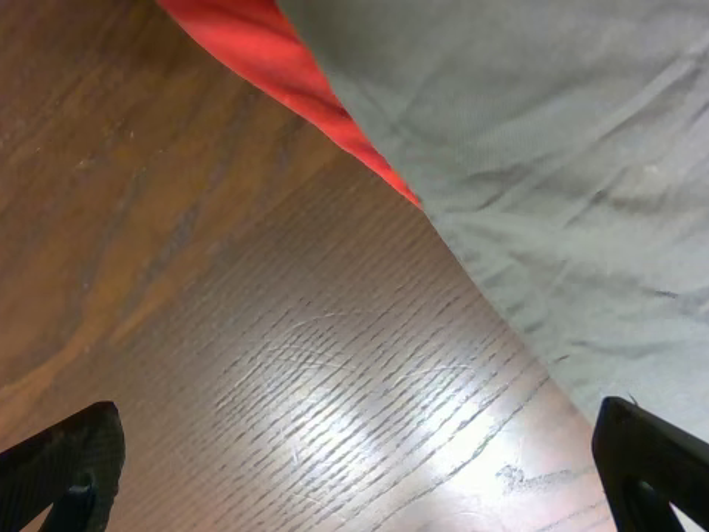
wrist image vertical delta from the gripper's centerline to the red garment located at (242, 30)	Up by 7.7 cm
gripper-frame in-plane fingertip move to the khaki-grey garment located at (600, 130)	Right by 9.9 cm; up by 4.0 cm
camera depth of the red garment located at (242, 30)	18.2 cm
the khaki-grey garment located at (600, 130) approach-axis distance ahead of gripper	12.7 cm
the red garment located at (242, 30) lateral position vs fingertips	Left by 4.3 cm
